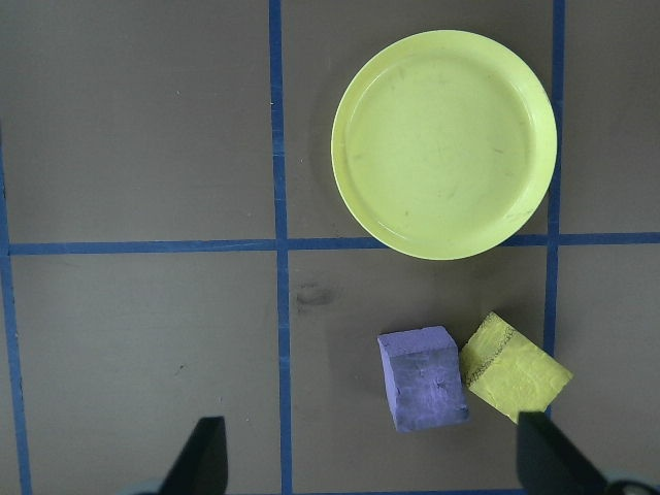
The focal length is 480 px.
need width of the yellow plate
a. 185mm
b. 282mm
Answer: a
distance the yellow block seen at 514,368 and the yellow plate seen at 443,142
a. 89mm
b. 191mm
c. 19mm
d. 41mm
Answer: b
